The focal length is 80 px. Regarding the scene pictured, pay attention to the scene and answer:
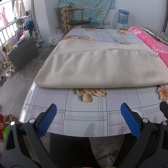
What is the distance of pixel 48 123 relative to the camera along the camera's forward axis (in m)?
0.081

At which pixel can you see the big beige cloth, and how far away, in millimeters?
(101, 69), 218 millimeters

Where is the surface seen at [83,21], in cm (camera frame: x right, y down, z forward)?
(-3.4, -125.5, 123.8)

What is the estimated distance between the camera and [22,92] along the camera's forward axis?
0.824m

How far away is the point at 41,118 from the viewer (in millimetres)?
71

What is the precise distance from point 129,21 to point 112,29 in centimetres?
52.0

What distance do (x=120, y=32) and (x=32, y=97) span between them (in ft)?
2.473

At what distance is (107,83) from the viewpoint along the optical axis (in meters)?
0.201

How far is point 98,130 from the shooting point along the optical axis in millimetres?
154

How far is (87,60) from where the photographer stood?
9.58 inches

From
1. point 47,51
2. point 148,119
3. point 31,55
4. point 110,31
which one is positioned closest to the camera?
point 148,119

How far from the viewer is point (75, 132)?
0.504ft

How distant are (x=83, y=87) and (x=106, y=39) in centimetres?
37.4

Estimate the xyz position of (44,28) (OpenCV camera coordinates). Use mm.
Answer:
(-873, -1173, 1260)

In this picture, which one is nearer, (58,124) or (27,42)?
(58,124)

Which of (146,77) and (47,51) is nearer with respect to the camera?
(146,77)

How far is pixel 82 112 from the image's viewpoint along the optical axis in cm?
18.2

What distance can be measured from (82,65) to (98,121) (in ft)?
0.544
